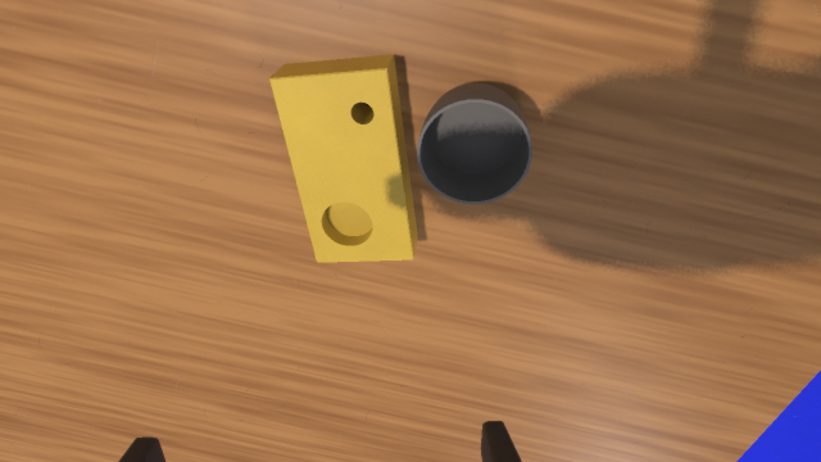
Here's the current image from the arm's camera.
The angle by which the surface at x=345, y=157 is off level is 0°.
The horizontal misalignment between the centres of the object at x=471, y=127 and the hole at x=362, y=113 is 4.5 cm.
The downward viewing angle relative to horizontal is 56°.
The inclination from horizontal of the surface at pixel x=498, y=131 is 0°.
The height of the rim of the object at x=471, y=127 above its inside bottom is 2.1 cm.
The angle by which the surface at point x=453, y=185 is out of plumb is 3°.
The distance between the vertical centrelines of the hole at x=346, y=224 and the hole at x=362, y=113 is 5.1 cm.
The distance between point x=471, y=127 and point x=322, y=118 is 6.0 cm.
